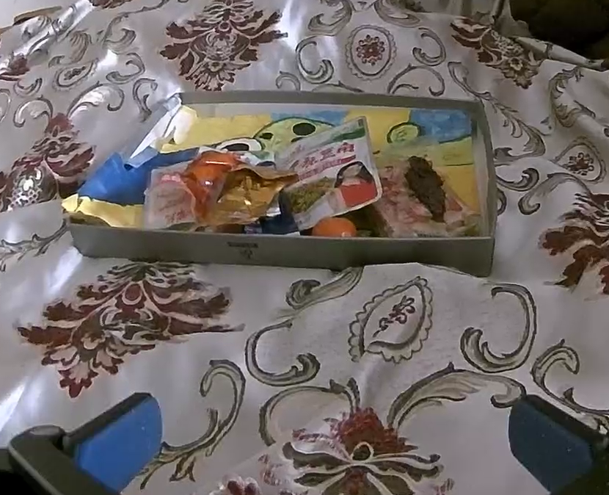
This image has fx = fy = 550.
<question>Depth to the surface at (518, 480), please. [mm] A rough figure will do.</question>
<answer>205</answer>
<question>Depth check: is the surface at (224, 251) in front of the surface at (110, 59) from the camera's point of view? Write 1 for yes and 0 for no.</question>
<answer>1</answer>
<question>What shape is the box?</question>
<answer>The box is rectangular.</answer>
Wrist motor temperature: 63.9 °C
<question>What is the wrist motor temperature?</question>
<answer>The wrist motor temperature is 63.9 °C.</answer>
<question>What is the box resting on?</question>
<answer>A patterned cloth.</answer>
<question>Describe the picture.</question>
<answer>A shallow grey box holding small colourful packets sits on a pale cloth with a red and grey floral pattern, with two blue-padded gripper fingers at the bottom corners.</answer>
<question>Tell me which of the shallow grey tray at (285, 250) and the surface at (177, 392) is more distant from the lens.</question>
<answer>shallow grey tray at (285, 250)</answer>
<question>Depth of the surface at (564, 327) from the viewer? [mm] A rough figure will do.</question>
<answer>285</answer>
